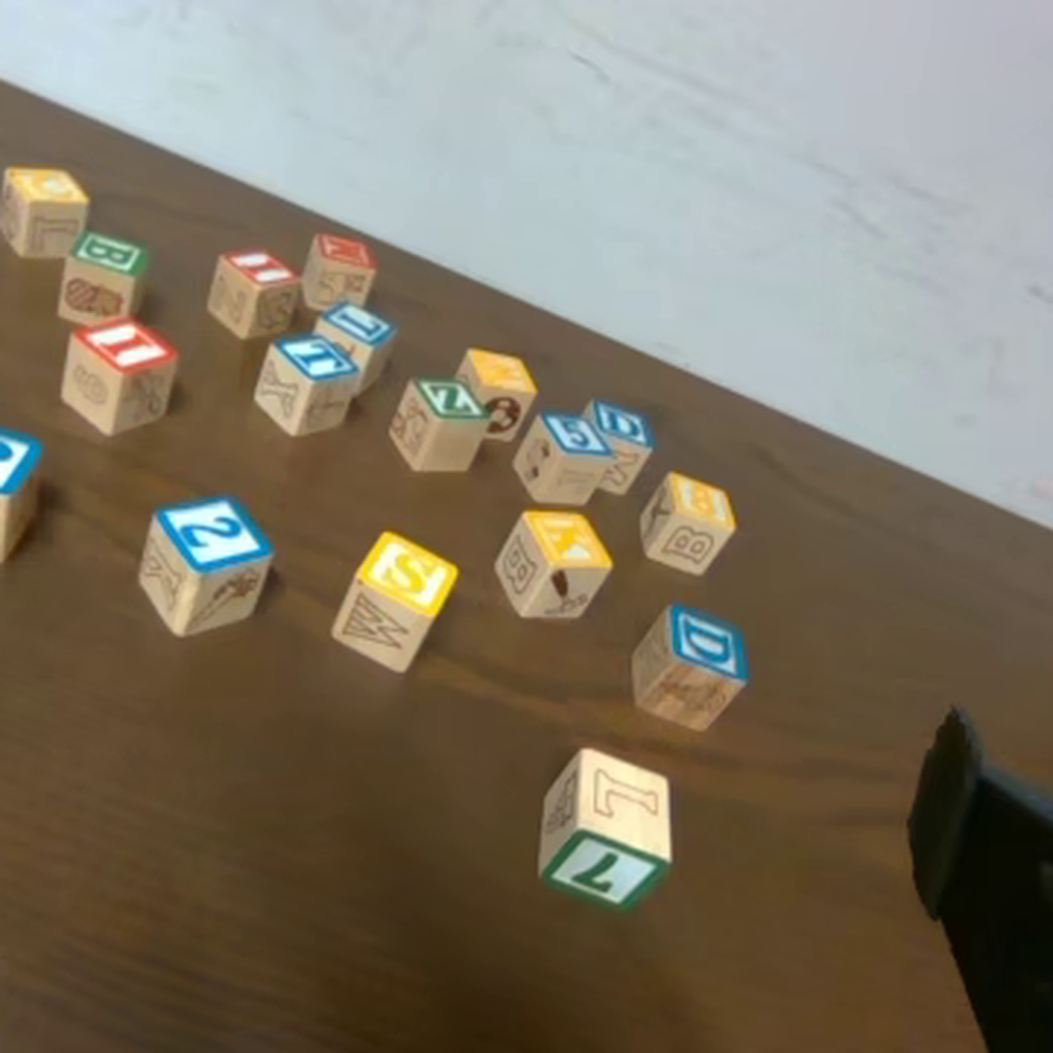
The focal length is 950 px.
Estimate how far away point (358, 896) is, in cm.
26.3
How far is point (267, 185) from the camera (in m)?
0.59
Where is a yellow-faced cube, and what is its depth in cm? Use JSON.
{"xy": [405, 580], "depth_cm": 31.9}
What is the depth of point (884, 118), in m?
0.52
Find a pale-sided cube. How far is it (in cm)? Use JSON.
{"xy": [209, 545], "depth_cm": 29.8}
